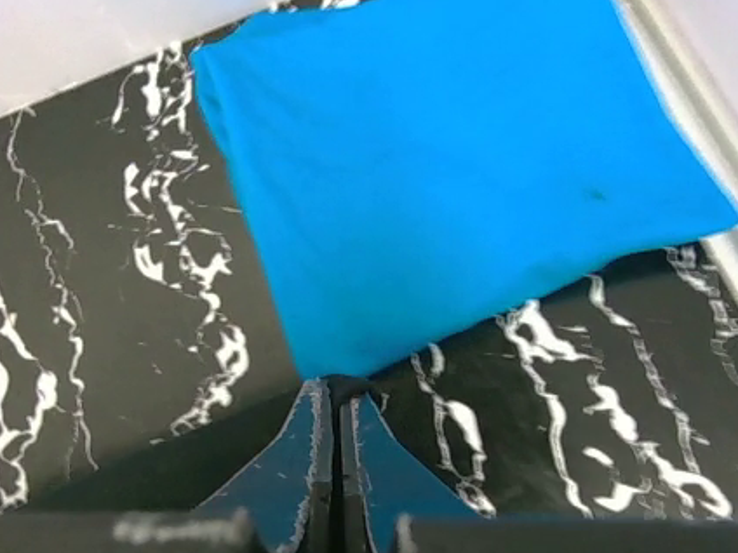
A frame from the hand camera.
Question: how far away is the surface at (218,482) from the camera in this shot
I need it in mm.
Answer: 338 mm

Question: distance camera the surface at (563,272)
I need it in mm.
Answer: 336 mm

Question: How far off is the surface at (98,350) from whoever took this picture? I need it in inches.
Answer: 14.5 in

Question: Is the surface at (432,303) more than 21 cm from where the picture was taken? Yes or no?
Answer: yes

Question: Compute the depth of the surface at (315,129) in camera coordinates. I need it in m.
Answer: 0.377 m

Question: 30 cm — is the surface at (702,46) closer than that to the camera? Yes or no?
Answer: no

